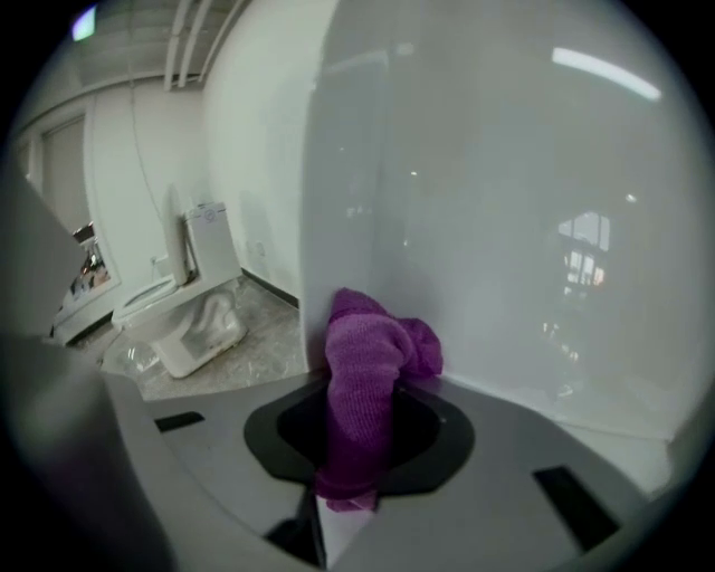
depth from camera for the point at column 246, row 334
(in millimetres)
847 millimetres
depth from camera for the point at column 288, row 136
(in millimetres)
520 millimetres
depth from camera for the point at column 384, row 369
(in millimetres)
78 millimetres
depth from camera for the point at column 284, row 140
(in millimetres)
541 millimetres
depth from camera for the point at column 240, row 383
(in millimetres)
576 millimetres
